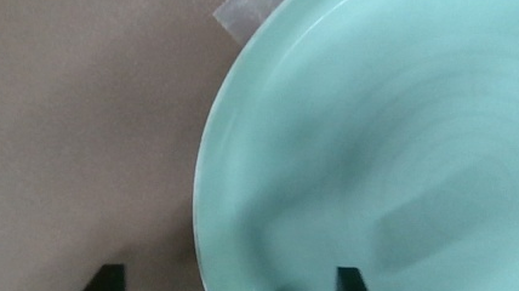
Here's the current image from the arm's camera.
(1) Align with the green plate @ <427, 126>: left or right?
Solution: Right.
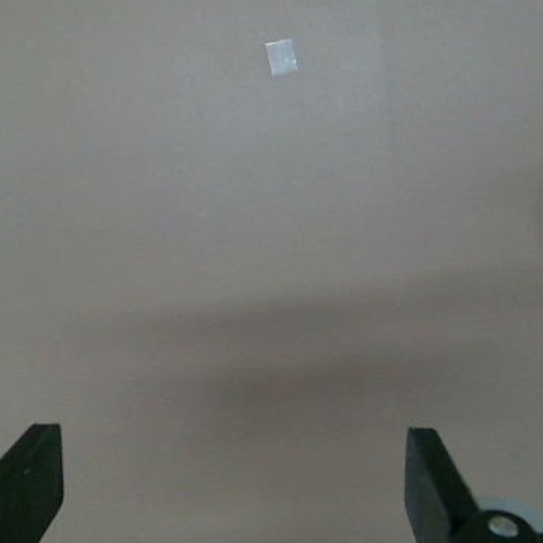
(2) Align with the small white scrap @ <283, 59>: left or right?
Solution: Right.
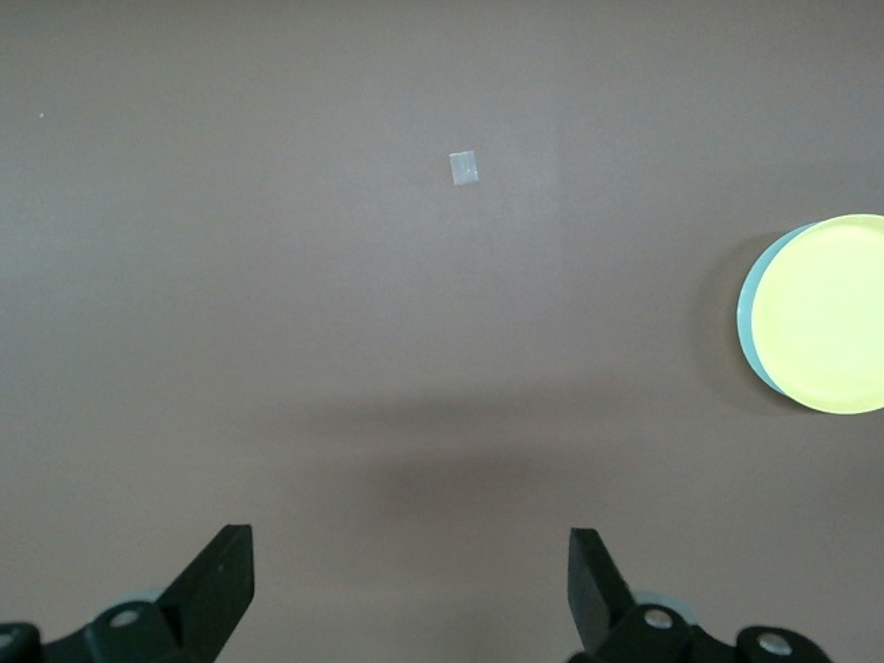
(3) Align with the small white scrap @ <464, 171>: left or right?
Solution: Right.
